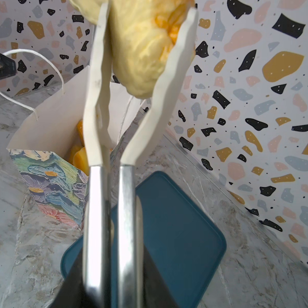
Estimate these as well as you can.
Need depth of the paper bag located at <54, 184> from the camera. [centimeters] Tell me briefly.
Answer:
Approximately 25.9 cm.
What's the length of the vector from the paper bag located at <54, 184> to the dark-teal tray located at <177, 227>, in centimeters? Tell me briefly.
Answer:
Straight line: 36.0 cm.
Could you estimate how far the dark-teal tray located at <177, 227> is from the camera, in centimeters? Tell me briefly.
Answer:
Somewhere near 50.5 cm.
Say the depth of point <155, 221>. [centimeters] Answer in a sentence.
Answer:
That's 48.5 cm.
